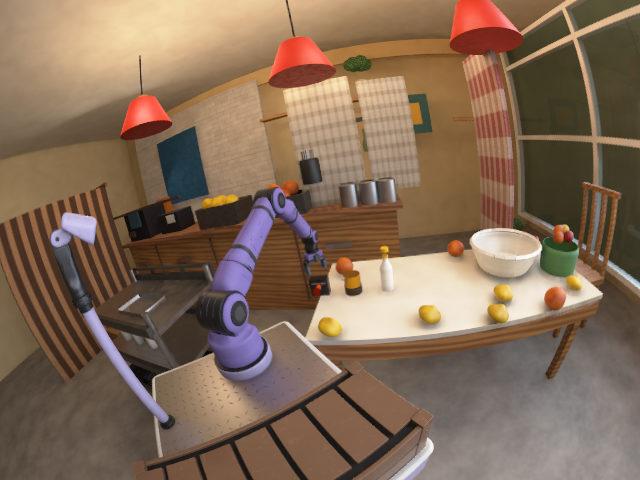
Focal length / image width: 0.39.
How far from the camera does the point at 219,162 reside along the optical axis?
3.691 metres

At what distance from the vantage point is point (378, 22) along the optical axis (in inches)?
91.20

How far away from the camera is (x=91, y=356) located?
194.1cm

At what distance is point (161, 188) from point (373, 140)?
13.467 feet

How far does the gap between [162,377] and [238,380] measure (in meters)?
0.307

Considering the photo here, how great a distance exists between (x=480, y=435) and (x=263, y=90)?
494.1cm

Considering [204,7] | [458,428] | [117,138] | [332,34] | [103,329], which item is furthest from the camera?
[117,138]

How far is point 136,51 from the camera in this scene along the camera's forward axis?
163.9 centimetres

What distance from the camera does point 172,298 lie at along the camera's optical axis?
1320mm

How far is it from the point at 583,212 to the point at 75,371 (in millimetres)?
5504

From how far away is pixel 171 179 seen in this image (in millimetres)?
3921

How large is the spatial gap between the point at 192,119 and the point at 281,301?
11.010 ft

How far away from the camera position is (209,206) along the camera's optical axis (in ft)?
7.988

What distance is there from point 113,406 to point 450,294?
2.871 meters

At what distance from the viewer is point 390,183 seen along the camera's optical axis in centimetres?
197.6

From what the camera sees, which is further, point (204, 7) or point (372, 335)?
point (204, 7)

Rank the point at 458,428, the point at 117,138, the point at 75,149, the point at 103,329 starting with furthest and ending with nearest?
the point at 117,138 → the point at 75,149 → the point at 458,428 → the point at 103,329

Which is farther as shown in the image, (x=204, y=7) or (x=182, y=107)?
(x=182, y=107)

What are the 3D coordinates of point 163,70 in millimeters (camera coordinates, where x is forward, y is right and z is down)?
(2353, -2135, -2313)

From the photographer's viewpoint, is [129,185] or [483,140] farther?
[129,185]

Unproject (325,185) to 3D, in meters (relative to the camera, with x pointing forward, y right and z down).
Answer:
(2.326, 0.052, -0.519)

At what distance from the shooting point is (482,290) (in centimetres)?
114.4

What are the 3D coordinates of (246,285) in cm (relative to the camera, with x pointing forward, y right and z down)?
(70.7, -21.8, 13.5)
